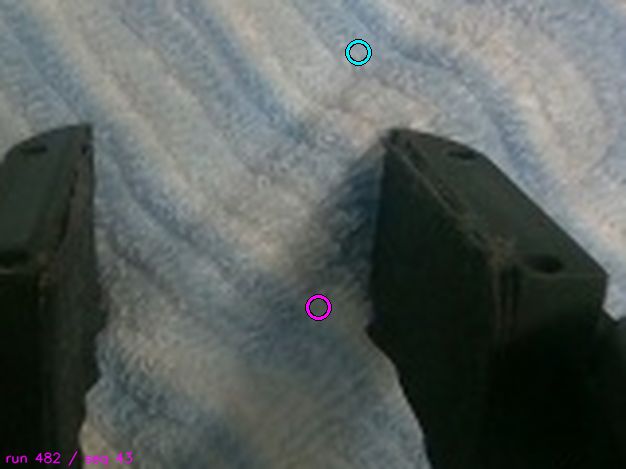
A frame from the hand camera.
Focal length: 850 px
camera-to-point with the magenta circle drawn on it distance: 98 mm
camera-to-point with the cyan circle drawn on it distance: 107 mm
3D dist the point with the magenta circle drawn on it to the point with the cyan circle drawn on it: 33 mm
